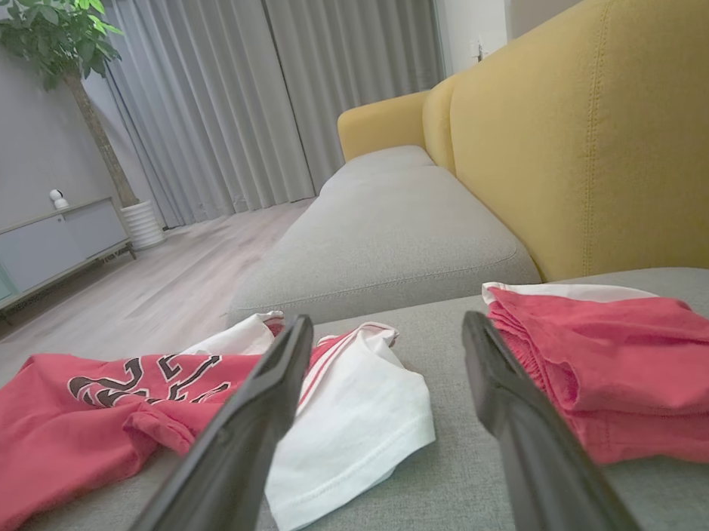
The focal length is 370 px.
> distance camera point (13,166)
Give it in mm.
2632 mm
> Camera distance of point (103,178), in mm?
3423 mm
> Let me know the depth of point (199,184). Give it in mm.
4003 mm
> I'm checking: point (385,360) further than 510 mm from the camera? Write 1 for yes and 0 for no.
0
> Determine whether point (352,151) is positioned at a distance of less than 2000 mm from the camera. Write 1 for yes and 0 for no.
0
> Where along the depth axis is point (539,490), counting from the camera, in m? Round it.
0.06 m
